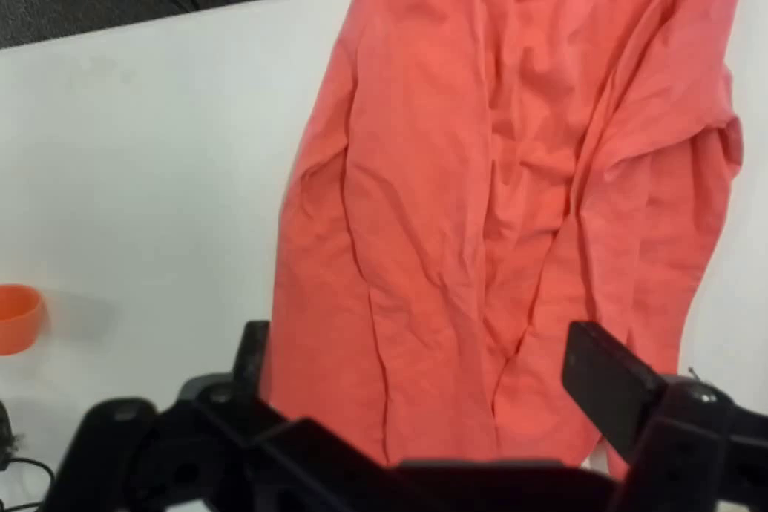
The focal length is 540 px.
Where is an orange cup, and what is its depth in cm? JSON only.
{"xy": [4, 320], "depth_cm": 45.5}
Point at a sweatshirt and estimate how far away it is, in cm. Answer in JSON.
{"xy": [419, 186], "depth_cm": 43.4}
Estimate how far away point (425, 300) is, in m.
0.47
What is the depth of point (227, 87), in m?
0.43
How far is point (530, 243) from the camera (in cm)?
45.6
